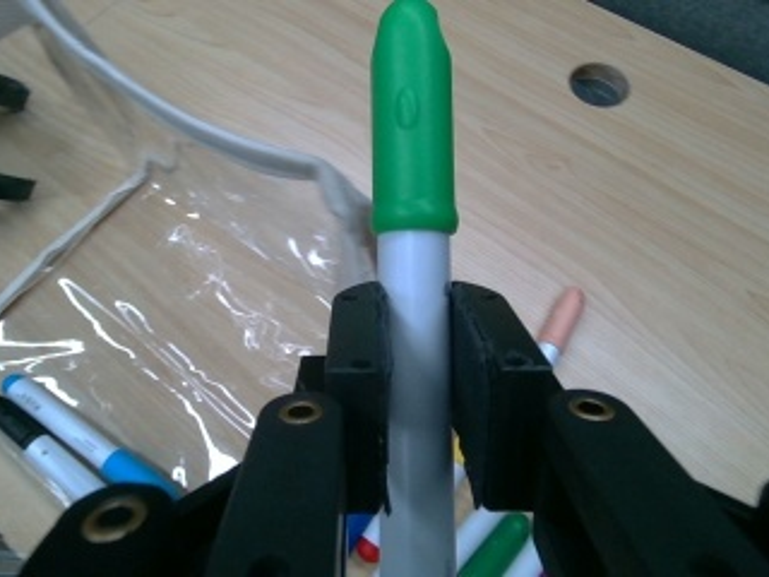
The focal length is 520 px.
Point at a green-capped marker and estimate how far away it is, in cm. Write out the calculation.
Pixel: (412, 109)
Edges: (373, 116), (450, 116)
Size in pixels = 450 - 373 = 77 px
Real size: about 1.7 cm
Depth = focal length * real size / size in pixels = 520 * 1.7 / 77 = 11.5 cm
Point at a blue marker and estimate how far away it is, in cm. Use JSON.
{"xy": [118, 465], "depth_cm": 29.0}
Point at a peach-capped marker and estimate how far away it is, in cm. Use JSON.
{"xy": [565, 313], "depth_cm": 33.5}
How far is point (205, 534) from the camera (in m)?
0.07
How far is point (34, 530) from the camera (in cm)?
29.2
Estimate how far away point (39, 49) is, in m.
0.45
